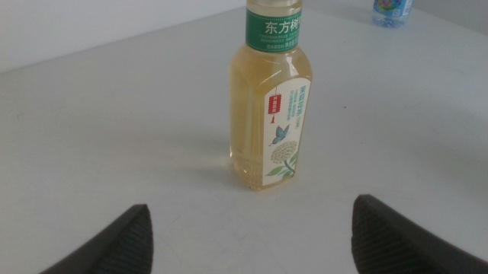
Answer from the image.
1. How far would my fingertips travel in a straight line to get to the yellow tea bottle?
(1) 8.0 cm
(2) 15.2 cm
2
